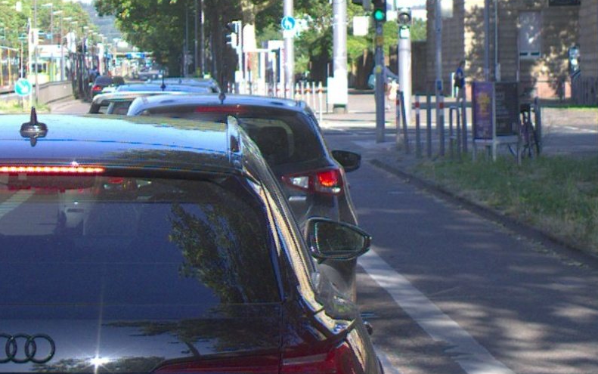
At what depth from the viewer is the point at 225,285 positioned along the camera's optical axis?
601cm

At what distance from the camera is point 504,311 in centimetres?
1783

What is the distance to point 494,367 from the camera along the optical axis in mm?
14501

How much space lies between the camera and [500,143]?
122 ft

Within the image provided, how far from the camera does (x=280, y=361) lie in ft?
19.6

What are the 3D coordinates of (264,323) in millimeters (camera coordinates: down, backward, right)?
(313, -6019, -80)

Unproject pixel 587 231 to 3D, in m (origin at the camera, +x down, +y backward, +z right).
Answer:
(0.41, -24.13, 2.66)

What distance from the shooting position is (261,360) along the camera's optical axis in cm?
597

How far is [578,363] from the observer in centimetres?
1483

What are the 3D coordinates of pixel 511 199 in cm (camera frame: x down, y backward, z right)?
(15, -2956, 240)

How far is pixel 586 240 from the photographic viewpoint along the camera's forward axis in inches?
936

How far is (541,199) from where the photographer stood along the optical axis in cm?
2915

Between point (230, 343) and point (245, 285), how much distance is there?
0.15 meters
